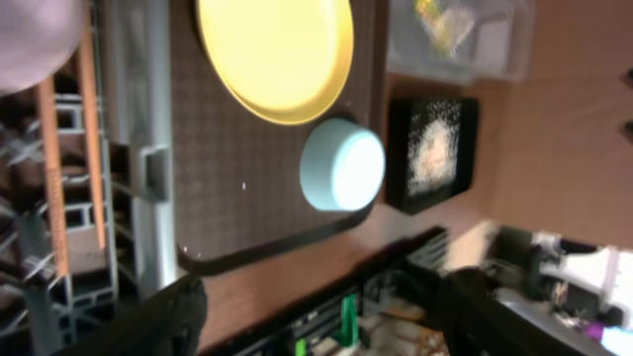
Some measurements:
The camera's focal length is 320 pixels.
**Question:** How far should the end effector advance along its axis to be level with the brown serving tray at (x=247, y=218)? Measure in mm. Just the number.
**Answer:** 210

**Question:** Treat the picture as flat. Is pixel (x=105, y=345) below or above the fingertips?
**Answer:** below

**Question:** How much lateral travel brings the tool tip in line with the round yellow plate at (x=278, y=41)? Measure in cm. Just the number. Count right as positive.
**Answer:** -4.1

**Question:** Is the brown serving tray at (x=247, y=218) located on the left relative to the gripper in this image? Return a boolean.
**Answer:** true

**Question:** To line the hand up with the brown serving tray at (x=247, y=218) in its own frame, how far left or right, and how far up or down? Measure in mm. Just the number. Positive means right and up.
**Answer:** [-73, -111]

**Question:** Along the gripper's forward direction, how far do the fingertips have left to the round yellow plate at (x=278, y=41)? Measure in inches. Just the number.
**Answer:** 11.0

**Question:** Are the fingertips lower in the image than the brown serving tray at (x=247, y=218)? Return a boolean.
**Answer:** true

